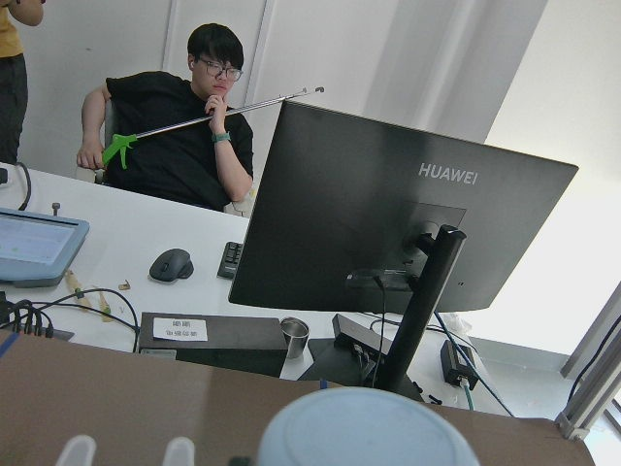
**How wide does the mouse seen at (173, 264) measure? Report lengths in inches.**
Around 3.2 inches, I'd say.

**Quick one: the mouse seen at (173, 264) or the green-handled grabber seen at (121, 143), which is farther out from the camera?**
The green-handled grabber is further away.

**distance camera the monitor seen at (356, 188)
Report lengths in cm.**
Estimated at 61.5 centimeters.

